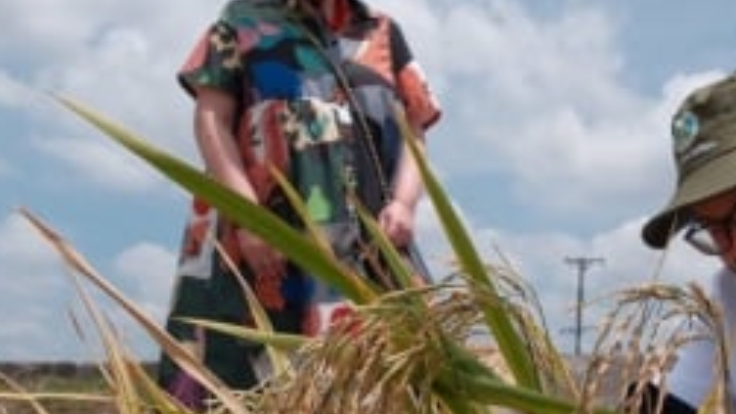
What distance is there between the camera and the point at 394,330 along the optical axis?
0.81 m

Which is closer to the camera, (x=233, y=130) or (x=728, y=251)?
(x=728, y=251)

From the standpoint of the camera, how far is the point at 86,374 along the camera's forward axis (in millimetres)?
6788

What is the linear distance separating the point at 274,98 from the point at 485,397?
95.8 inches

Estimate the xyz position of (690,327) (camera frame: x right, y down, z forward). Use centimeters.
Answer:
(20, 7, 88)

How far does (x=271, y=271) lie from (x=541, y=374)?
89.4 inches

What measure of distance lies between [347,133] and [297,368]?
2.38m

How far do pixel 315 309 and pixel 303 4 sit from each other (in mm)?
690

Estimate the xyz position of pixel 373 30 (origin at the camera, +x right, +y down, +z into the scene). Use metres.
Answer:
(0.02, -0.40, 3.43)

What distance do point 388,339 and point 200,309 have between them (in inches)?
91.3

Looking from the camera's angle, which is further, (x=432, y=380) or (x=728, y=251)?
(x=728, y=251)

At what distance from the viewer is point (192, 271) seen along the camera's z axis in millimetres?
3079

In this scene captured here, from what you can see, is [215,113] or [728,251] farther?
[215,113]

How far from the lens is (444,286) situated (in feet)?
2.70

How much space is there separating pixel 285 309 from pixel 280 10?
649 mm

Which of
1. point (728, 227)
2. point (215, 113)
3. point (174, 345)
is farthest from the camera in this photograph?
point (215, 113)

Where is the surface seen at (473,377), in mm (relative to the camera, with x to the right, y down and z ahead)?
(58, 93, 811)

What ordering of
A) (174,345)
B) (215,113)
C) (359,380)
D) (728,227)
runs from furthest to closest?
(215,113) → (728,227) → (174,345) → (359,380)

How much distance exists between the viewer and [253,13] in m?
3.26

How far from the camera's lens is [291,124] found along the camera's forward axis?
10.5ft

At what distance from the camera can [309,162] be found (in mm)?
3173

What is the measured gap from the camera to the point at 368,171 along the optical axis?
129 inches
